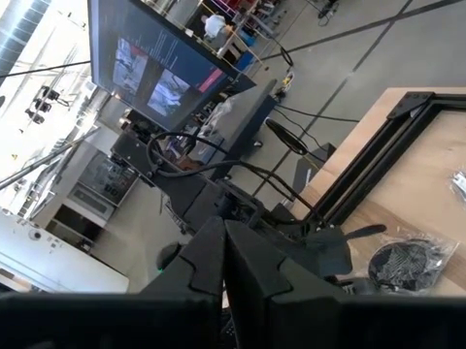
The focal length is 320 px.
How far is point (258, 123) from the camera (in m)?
1.024
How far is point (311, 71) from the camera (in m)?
3.525
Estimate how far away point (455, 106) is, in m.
0.498
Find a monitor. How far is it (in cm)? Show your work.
Pixel: (157, 71)
Edges: (90, 23), (205, 103)
Apparent span = sqrt((205 - 90)**2 + (103 - 23)**2) = 140 px
Actual span ~ 41.0 cm
Depth = focal length * actual span / apparent span = 320 * 41.0 / 140 = 93.7 cm
